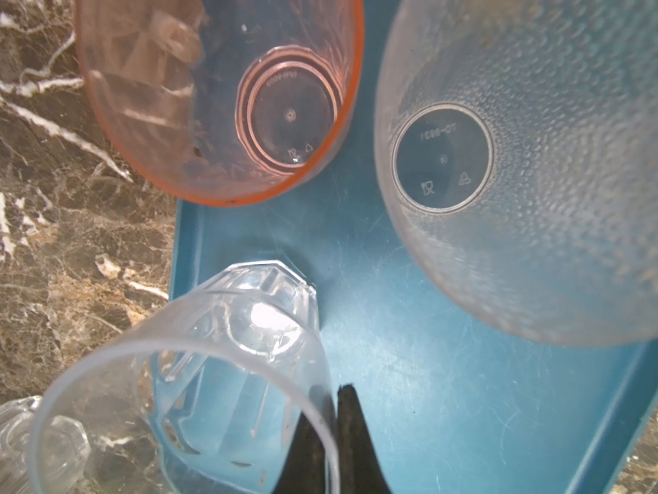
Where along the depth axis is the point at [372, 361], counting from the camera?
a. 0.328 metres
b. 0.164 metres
b. 0.164 metres
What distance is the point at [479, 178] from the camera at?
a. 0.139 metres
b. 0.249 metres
a. 0.139 metres
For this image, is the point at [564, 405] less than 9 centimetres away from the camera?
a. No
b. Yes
a. No
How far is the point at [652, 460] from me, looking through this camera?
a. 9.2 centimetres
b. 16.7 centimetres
b. 16.7 centimetres
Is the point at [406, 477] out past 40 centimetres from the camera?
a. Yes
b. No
b. No
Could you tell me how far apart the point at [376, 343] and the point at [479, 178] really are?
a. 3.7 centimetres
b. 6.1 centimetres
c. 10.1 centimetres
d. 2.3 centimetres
c. 10.1 centimetres
